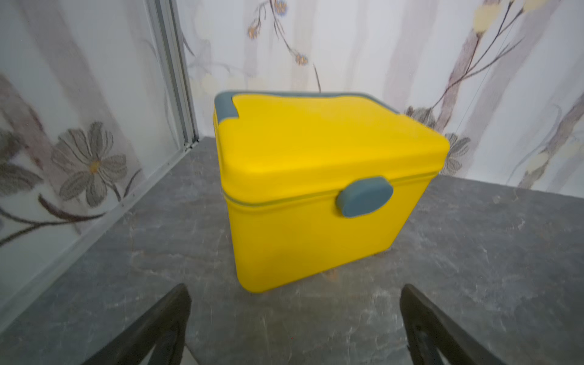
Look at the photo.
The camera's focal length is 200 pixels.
What's the distance to the point at (329, 88) from the camera position in cm?
Answer: 41.2
Which is the closer of the two, the point at (352, 80) or the point at (428, 322)?
Answer: point at (428, 322)
How distant is the point at (514, 197) from the point at (428, 322) in cm?
Answer: 52.5
Estimate how far from the lens the point at (264, 30) is. [cm]
Answer: 36.7
Now find how far the point at (162, 108) is from the point at (235, 203). [cm]
Answer: 37.6
which one closer to camera, the point at (514, 197) or the point at (235, 203)?
Answer: point at (235, 203)
